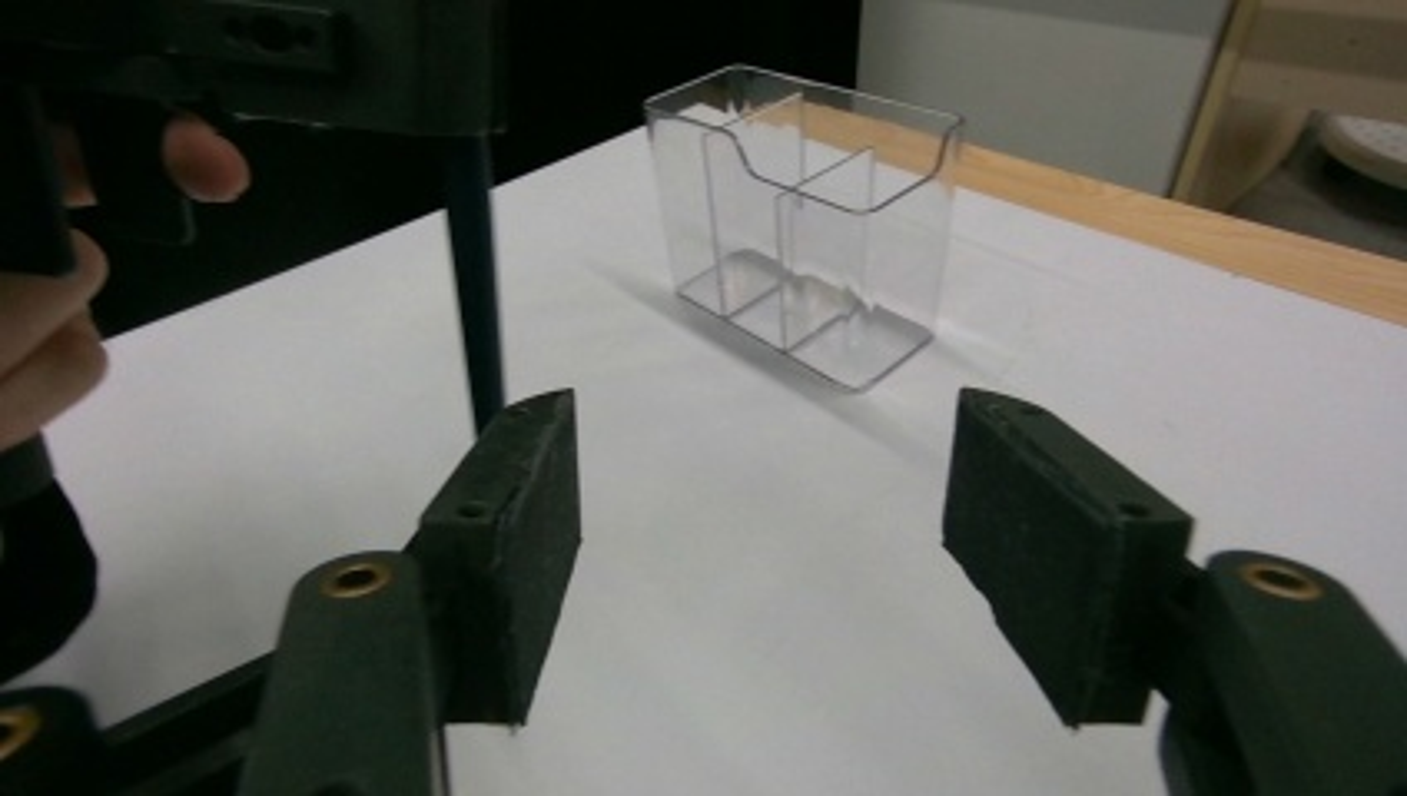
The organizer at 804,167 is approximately 13.4 centimeters in width.
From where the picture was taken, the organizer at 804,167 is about 33.7 centimeters away.
